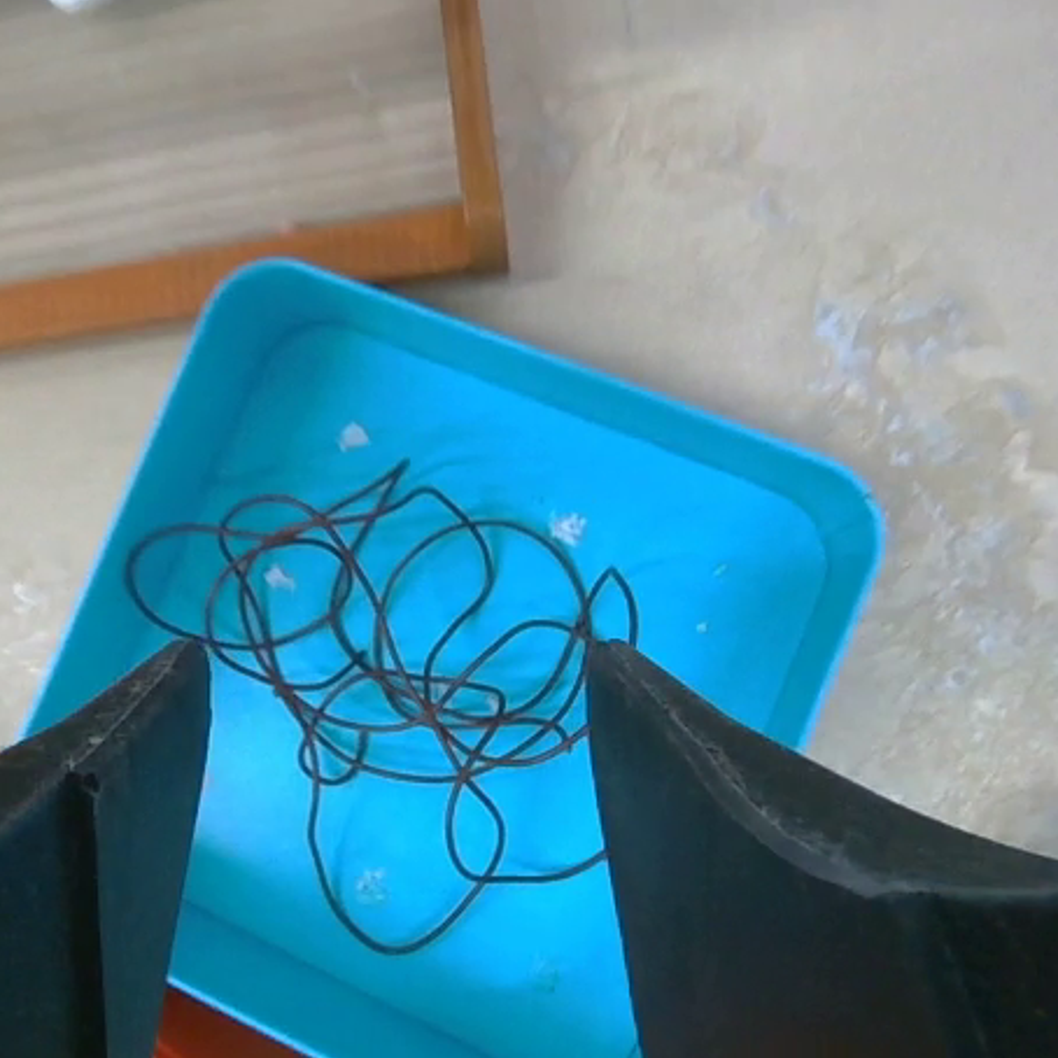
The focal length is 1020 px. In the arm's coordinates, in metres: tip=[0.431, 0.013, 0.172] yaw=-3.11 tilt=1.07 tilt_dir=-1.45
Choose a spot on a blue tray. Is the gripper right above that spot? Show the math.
Blue tray: at (774, 541)
Going straight down, the gripper lands at: (486, 692)
Gap right in the picture ≈ 0.085 m
Gap up in the picture ≈ 0.042 m
Picture right, in the arm's axes = (cos(yaw), sin(yaw)) = (cos(-3.11), sin(-3.11)) = (-1.000, -0.032)
Picture up, in the arm's axes = (-sin(yaw), cos(yaw)) = (0.032, -1.000)
Move = gap right × picture right + gap up × picture up = 0.085 × (-1.000, -0.032) + 0.042 × (0.032, -1.000) = (-0.084, -0.045) m
Target = tip + move = (0.431, 0.013) + (-0.084, -0.045) = (0.347, -0.032) m
Length of the move = √((-0.084)² + (-0.045)²) = 0.095 m
Lined up (within 0.02 m)? 0.095 ≥ 0.02, so no
